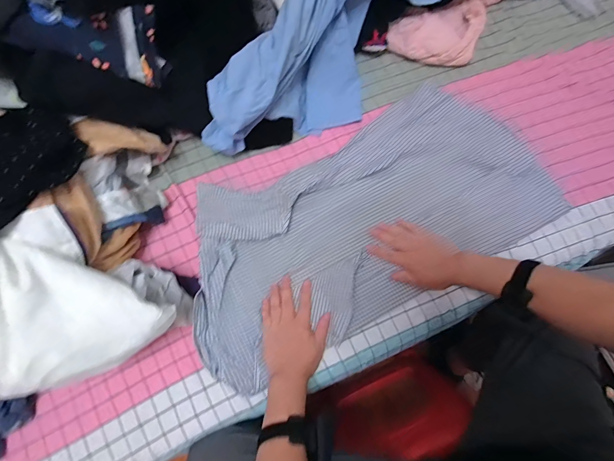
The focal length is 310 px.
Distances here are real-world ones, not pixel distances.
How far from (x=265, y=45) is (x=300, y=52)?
65 millimetres

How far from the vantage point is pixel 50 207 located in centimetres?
43.0

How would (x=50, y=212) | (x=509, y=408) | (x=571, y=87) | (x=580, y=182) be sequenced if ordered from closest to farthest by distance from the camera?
(x=50, y=212)
(x=509, y=408)
(x=580, y=182)
(x=571, y=87)

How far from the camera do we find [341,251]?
0.603 m

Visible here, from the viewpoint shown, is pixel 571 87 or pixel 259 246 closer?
pixel 259 246

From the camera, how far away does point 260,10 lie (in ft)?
1.912

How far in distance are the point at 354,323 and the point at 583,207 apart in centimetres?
51.3

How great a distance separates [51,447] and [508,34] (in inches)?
48.86

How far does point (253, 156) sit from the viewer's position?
0.665 metres

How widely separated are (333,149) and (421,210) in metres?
0.224

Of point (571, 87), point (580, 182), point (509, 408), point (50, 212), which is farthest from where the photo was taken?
point (571, 87)

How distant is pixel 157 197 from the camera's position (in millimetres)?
605

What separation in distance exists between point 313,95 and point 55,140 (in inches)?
18.39

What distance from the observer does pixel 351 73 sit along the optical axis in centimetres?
65.9

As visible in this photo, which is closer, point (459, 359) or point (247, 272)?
point (247, 272)

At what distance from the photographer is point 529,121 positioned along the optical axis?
0.667 metres

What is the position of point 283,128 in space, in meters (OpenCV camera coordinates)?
(-0.056, -0.243, 0.742)

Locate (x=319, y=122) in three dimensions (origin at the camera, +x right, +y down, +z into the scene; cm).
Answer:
(2.7, -23.4, 68.1)

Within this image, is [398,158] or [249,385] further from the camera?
[398,158]

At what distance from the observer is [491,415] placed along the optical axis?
52.5cm

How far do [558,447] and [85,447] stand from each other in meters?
0.760

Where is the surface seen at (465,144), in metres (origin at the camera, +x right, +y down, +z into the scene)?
(0.332, -0.179, 0.654)

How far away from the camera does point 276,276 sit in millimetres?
591
